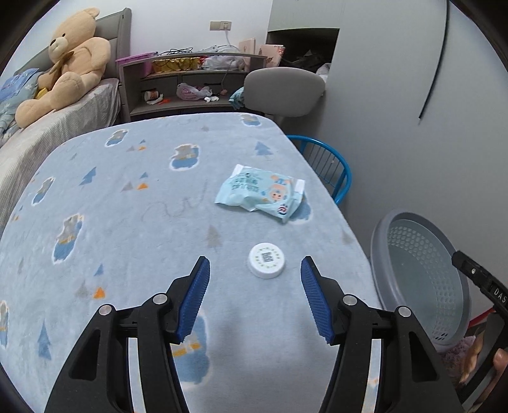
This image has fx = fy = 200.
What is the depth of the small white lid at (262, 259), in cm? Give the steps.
Physical size ≈ 3.8 cm
Edges: (248, 256), (284, 265)
Size in pixels = √((284 − 248)² + (265 − 256)²) = 37 px
Distance = focal length × physical size ÷ size in pixels = 200 × 3.8 ÷ 37 = 20.5 cm
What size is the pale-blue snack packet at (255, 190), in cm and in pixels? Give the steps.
Physical size ≈ 10.6 cm
Edges: (224, 181), (299, 203)
Size in pixels = √((299 − 224)² + (203 − 181)²) = 78 px
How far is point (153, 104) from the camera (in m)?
0.91
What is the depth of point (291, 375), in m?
0.13
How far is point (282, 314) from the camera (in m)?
0.17
